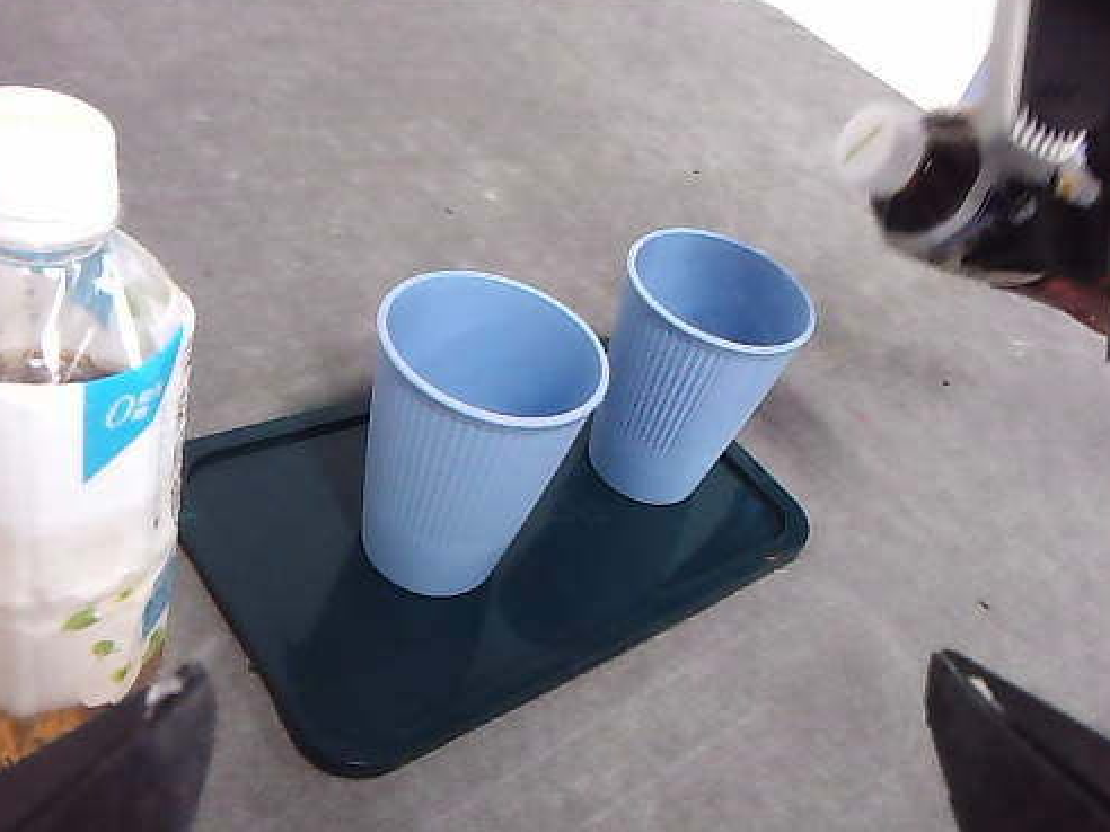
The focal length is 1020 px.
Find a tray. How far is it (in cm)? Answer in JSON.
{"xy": [380, 675], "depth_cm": 37.0}
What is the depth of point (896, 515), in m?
0.536
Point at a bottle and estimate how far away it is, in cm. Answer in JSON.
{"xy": [28, 328], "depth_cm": 20.2}
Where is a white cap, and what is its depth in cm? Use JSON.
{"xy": [28, 156], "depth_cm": 18.7}
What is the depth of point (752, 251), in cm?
45.8
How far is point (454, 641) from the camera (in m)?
0.391
